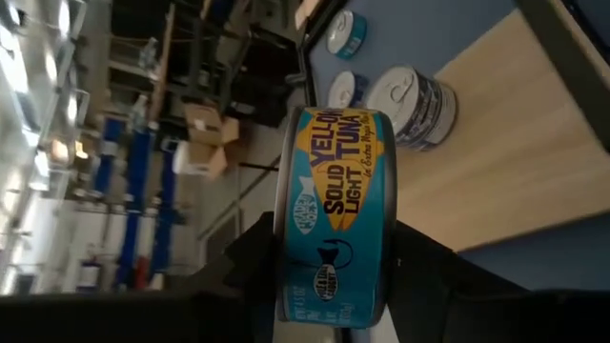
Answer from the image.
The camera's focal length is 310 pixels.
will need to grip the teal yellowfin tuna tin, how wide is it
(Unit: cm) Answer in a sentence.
A grasp on the teal yellowfin tuna tin requires a jaw opening of about 3.4 centimeters.
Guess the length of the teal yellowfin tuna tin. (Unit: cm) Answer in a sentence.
The longest measurement of the teal yellowfin tuna tin is around 6.9 centimeters.
